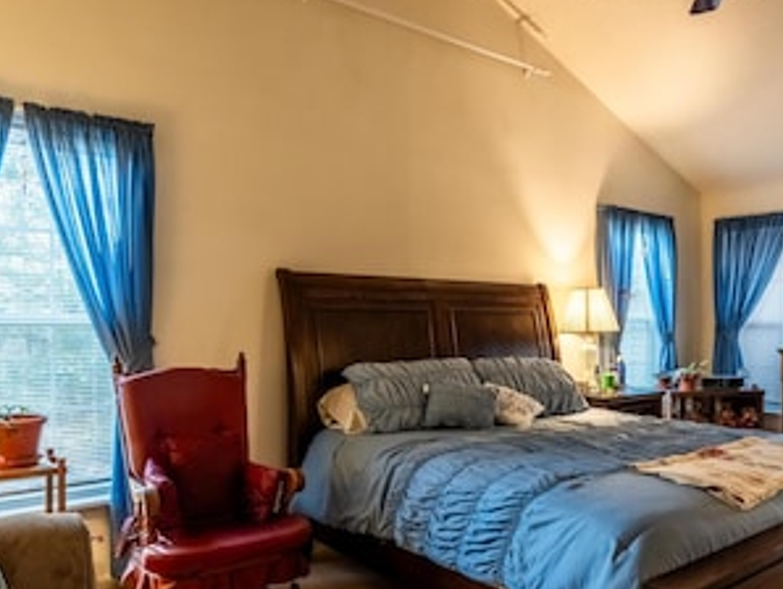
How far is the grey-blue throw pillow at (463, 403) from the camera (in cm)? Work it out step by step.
Opposite edges: (423, 404), (496, 406)
Physical size ~ 39.2 cm
Size in pixels = sqrt((496 - 423)**2 + (406 - 404)**2) = 73 px
Focal length ~ 710 px
Depth = focal length * physical size / size in pixels = 710 * 39.2 / 73 = 381.3 cm
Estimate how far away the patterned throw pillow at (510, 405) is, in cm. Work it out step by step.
Opposite edges: (484, 384), (543, 414)
Physical size ~ 37.8 cm
Size in pixels = sqrt((543 - 484)**2 + (414 - 384)**2) = 66 px
Depth = focal length * physical size / size in pixels = 710 * 37.8 / 66 = 406.6 cm
